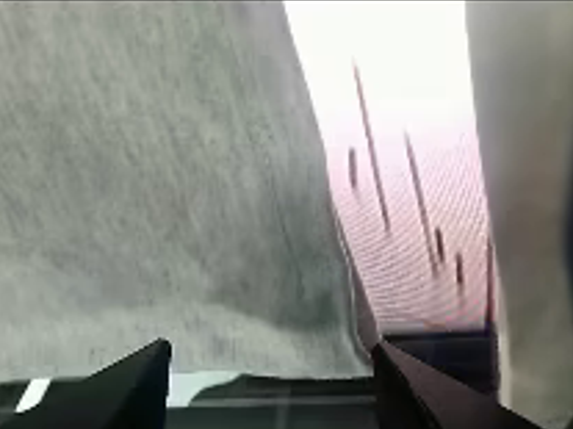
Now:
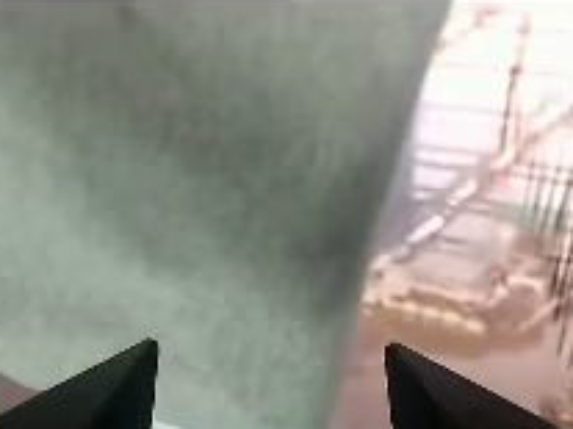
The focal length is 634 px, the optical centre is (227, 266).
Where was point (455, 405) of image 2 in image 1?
on the gripper
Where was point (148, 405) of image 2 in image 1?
on the gripper
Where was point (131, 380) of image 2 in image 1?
on the gripper
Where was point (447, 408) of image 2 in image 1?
on the gripper
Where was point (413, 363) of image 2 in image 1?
on the gripper
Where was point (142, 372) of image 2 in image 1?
on the gripper
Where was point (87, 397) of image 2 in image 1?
on the gripper
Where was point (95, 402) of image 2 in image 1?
on the gripper
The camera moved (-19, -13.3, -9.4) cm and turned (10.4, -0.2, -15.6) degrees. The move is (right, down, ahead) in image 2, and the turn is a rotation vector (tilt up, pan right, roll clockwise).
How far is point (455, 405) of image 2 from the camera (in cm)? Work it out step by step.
Same point in image 1: it moves with the camera, so can't triangulate
Depth: about 12.6 cm
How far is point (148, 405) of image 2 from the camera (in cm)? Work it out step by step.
Same point in image 1: it moves with the camera, so can't triangulate
Depth: about 15.9 cm
